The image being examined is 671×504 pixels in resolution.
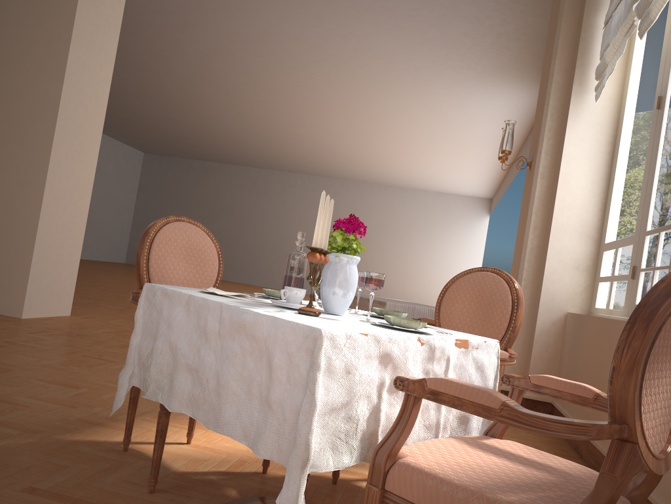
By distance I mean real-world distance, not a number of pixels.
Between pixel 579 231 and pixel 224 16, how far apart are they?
5796mm

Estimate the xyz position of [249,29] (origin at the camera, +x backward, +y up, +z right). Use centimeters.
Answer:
(-816, 322, -121)

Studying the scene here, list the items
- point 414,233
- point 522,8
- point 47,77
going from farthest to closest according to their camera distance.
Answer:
point 414,233
point 522,8
point 47,77

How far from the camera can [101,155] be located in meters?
18.4

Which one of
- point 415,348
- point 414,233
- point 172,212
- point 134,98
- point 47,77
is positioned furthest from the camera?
point 172,212

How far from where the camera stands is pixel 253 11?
24.8 ft

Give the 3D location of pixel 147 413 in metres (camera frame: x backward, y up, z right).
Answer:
(-2.77, -0.73, -0.89)

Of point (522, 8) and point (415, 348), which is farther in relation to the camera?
point (522, 8)

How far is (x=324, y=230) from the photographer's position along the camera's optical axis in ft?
5.00

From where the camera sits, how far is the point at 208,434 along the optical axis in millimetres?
2599

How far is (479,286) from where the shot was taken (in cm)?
241

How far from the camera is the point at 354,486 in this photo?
224cm

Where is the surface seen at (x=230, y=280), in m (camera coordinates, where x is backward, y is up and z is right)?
(-19.98, -0.74, -3.59)

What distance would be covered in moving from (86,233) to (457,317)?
17.9 metres

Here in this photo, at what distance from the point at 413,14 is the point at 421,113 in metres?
3.94

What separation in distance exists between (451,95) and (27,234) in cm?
689

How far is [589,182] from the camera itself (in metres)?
4.23

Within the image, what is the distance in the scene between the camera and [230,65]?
9.82 meters

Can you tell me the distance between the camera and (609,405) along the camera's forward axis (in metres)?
1.02

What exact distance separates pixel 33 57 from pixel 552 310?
4.78 meters

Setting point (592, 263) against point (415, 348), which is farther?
point (592, 263)

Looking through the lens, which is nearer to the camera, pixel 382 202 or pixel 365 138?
pixel 365 138

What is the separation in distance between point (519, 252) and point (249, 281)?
15.9 m
